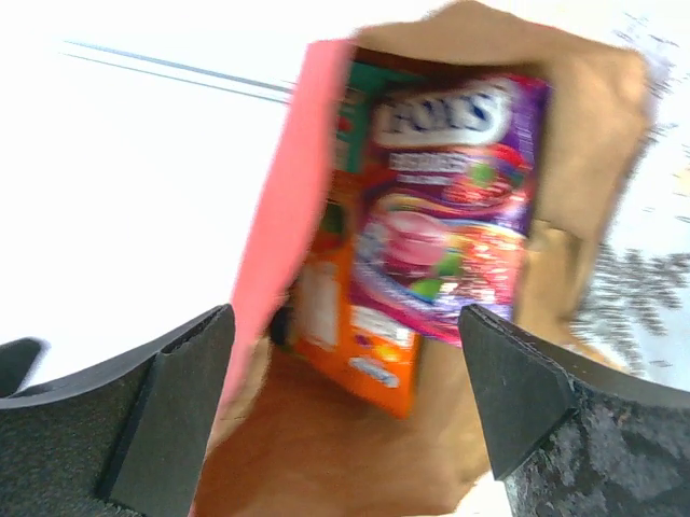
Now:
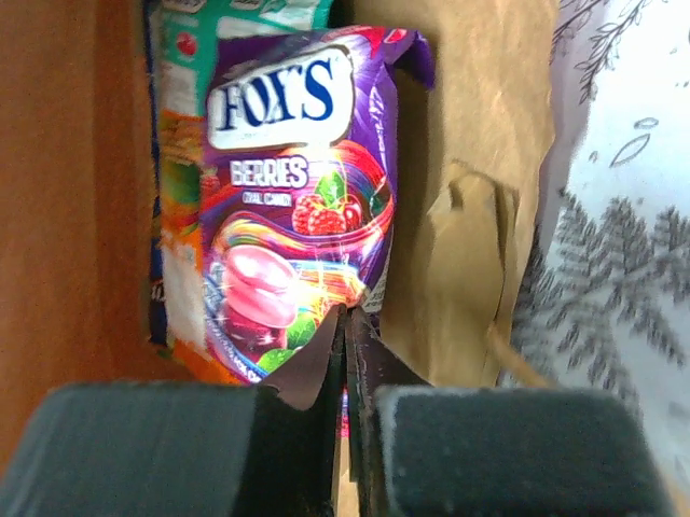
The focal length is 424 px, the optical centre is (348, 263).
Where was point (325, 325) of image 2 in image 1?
moved
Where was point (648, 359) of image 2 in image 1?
[644, 335]
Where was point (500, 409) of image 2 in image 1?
on the gripper
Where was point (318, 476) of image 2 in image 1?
on the gripper
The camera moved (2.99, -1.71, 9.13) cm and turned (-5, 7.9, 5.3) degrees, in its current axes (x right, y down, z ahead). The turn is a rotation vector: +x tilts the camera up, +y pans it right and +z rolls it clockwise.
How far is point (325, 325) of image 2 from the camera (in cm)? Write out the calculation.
Match in image 1: it moved, so can't triangulate
Estimated depth ≈ 12.0 cm
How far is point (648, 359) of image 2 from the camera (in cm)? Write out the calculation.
Match in image 1: (644, 335)
Lens distortion: small
With the camera's turn undone = (644, 335) rotated by (5, -7.9, -5.3) degrees = (566, 271)
Disparity in y = 271 − 359 = -88 px
Pixels from centre = 271 − 263 = 8 px
Depth = (focal length × move down − pixels from centre × move ahead) / disparity = (424 × (-1.71) − 8 × 9.13) / (-88) = (-725.04 − 73.04) / (-88) = -798.08 / (-88) = 9.1 cm
